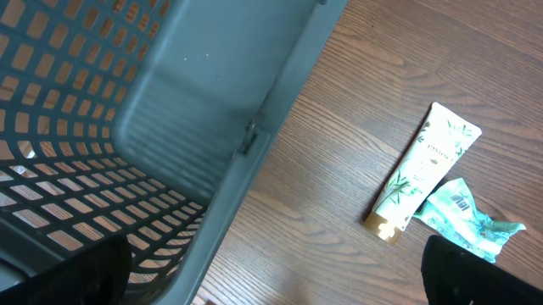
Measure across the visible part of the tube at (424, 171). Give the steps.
Real size: about 21.2 cm
Edge pixels: (383, 239), (458, 116)
Size in pixels = sqrt((458 - 383)^2 + (239 - 116)^2) = 144 px
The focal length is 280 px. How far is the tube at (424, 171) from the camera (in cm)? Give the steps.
Distance = focal length * real size / size in pixels = 280 * 21.2 / 144 = 41.2 cm
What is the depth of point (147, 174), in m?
0.450
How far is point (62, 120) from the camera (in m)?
0.355
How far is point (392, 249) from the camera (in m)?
0.412
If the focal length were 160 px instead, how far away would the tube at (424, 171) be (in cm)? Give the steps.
Distance = focal length * real size / size in pixels = 160 * 21.2 / 144 = 23.6 cm
